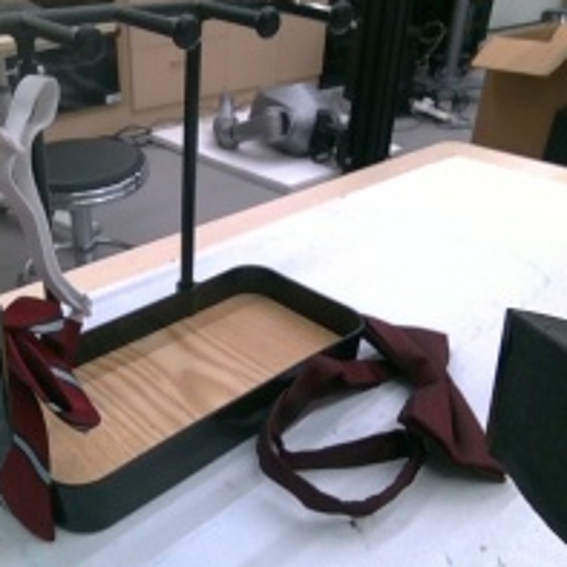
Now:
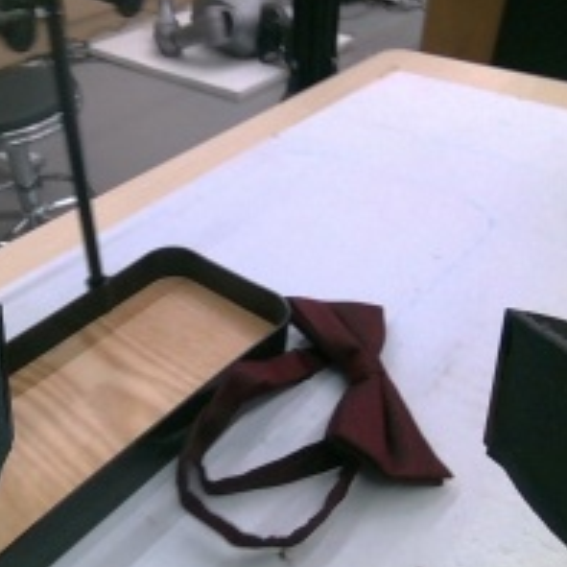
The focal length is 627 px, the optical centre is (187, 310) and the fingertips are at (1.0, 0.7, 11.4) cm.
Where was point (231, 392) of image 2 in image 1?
[311, 380]
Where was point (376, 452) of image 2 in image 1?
[445, 438]
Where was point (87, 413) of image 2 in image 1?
[172, 390]
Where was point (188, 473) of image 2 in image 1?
[268, 445]
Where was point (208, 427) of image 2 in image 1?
[286, 410]
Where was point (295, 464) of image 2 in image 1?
[365, 449]
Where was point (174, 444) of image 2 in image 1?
[252, 426]
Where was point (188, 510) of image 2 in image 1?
[267, 476]
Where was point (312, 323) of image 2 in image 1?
[383, 337]
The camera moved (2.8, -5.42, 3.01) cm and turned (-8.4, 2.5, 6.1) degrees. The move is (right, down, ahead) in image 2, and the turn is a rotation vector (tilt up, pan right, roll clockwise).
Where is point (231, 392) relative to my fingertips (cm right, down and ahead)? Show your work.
Match in image 1: (311, 380)
Lens distortion: small
With the camera's turn undone = (311, 380) rotated by (8.4, -2.5, -6.1) degrees = (284, 276)
Disparity in y = 276 - 392 = -116 px
Pixels from centre = 276 - 310 = -34 px
Depth = (focal length · move down - pixels from centre · move ahead) / disparity = (627 · (-5.42) - (-34) · 3.01) / (-116) = (-3398.34 - (-102.34)) / (-116) = -3296 / (-116) = 28.4 cm
Right of the camera = (x - centre x) · depth / focal length = (231 - 187) · 28.4 / 627 = 2.0 cm
Down from the camera = (y - centre y) · depth / focal length = (392 - 310) · 28.4 / 627 = 3.7 cm
From the fingertips = (right, down, depth) - fingertips = (2.0, 3.7, 28.4) - (1.0, 0.7, 11.4) = (1.0, 3.0, 17.0) cm
Between the fingers? no
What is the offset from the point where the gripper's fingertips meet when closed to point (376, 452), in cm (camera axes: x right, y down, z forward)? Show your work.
Match in image 1: (445, 438)
Lens distortion: small
With the camera's turn undone = (445, 438) rotated by (8.4, -2.5, -6.1) degrees = (417, 318)
Disparity in y = 318 - 452 = -134 px
Pixels from centre = 318 - 310 = 8 px
Depth = (focal length · move down - pixels from centre · move ahead) / disparity = (627 · (-5.42) - 8 · 3.01) / (-134) = (-3398.34 - 24.08) / (-134) = -3422.42 / (-134) = 25.5 cm
Right of the camera = (x - centre x) · depth / focal length = (376 - 187) · 25.5 / 627 = 7.7 cm
Down from the camera = (y - centre y) · depth / focal length = (452 - 310) · 25.5 / 627 = 5.8 cm
From the fingertips = (right, down, depth) - fingertips = (7.7, 5.8, 25.5) - (1.0, 0.7, 11.4) = (6.7, 5.1, 14.1) cm
Between the fingers? no
